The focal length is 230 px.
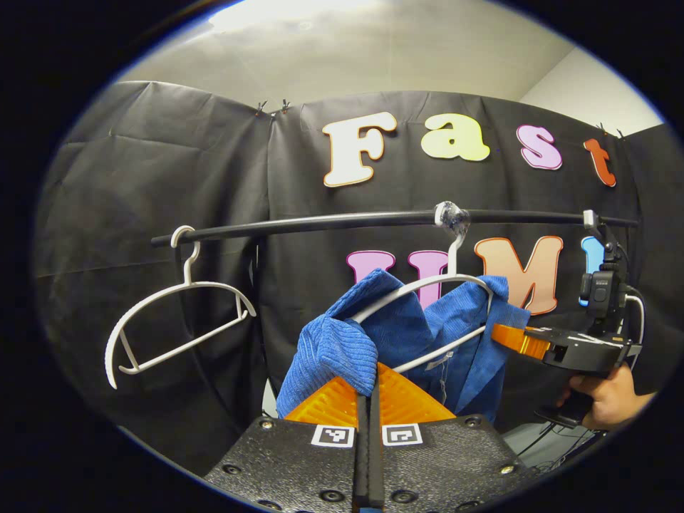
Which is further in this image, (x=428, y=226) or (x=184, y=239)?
(x=428, y=226)

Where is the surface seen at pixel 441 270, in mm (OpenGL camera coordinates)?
(274, -44, -585)

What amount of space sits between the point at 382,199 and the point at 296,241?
318 millimetres

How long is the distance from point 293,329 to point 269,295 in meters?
0.15

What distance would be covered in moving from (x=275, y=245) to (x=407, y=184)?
0.48 metres

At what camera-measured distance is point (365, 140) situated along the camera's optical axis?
71.7 cm

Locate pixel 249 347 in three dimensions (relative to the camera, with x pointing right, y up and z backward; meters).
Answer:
(-0.332, -0.355, -0.694)

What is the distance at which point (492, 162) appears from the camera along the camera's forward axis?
567 millimetres

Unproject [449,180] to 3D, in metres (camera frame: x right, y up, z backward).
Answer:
(0.330, 0.273, -0.616)

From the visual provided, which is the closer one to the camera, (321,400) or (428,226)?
(321,400)

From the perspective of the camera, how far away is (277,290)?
2.420 feet

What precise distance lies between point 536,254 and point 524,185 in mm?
263

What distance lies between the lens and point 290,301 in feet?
2.40

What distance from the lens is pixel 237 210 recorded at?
67.3 centimetres

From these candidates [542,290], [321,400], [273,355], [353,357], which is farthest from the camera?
[273,355]

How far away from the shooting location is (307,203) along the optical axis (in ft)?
2.47

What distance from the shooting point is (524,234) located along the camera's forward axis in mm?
511

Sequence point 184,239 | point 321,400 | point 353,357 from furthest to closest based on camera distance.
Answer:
point 184,239, point 353,357, point 321,400

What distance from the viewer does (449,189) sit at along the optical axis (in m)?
0.61

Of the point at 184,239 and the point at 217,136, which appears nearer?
the point at 184,239

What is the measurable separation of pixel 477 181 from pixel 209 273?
0.86 m

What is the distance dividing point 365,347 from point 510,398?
87.0 cm

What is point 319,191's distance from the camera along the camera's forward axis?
74.7cm
